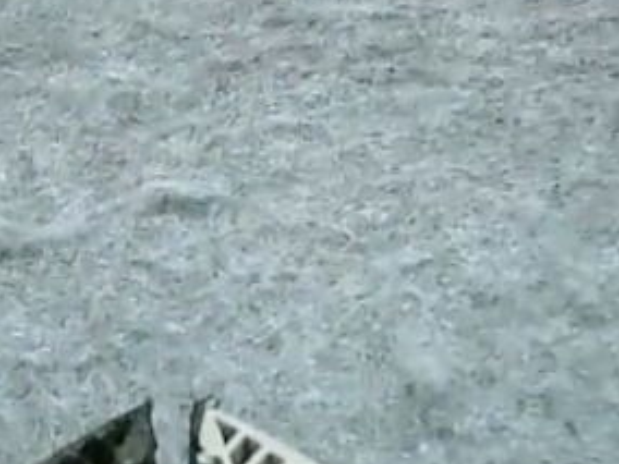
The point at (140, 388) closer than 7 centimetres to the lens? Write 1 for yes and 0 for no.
0
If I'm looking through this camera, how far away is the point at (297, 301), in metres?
Depth: 0.177 metres.
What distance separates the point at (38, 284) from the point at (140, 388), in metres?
That's roughly 0.031 metres.
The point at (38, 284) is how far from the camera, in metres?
The point at (38, 284) sits about 0.187 metres away.
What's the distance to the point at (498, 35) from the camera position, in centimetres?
19.4 centimetres from the camera.
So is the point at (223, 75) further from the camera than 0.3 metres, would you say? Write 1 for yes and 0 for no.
0
